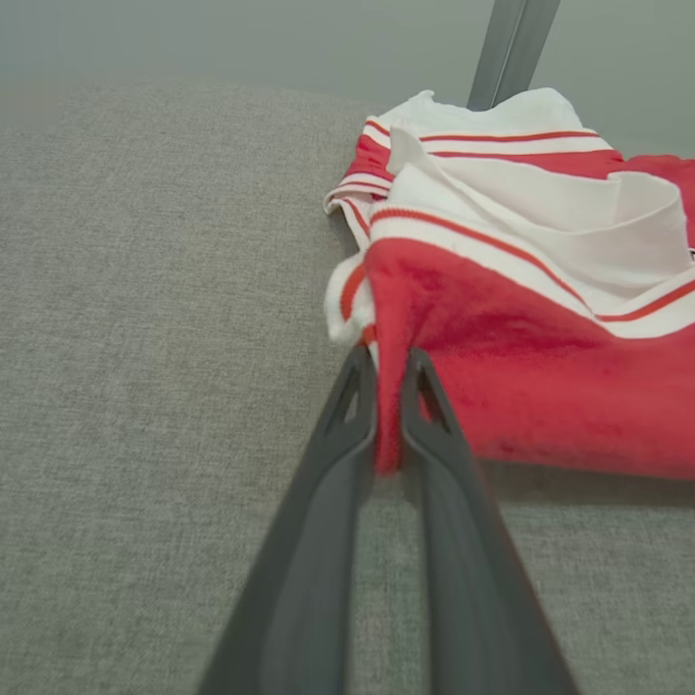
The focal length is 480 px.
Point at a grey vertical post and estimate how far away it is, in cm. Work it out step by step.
Pixel: (505, 47)
Edges: (483, 46), (537, 60)
Size in pixels = √((537 − 483)² + (60 − 46)²) = 56 px
Actual size ≈ 7.0 cm
Distance = focal length × actual size ÷ size in pixels = 480 × 7.0 ÷ 56 = 60.0 cm
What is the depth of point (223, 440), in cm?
15.6
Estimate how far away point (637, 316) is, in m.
0.168
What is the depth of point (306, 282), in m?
0.204
